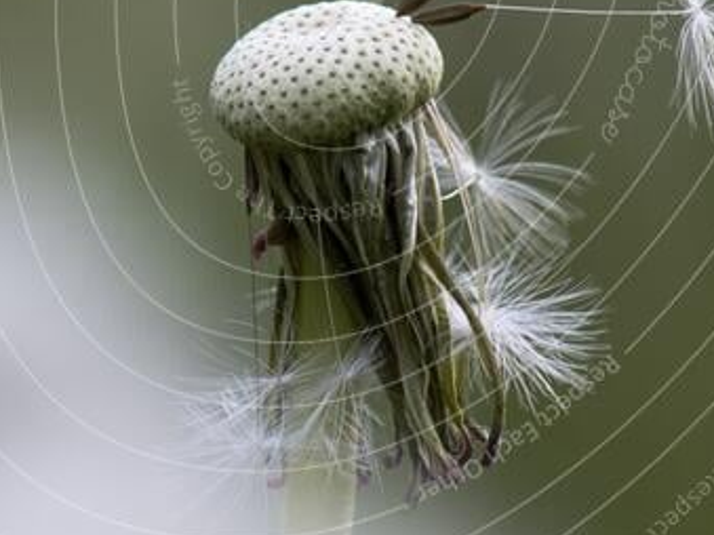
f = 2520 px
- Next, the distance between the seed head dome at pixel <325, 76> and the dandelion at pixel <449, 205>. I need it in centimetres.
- It comes to 1.5 cm.
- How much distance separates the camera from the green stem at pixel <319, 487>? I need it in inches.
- Its depth is about 5.6 in.
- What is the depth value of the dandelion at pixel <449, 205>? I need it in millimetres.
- Depth: 140 mm.
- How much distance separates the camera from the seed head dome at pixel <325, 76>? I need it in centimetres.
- 12.9 cm or so.
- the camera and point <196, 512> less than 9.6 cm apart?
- nope
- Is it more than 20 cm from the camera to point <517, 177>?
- nope
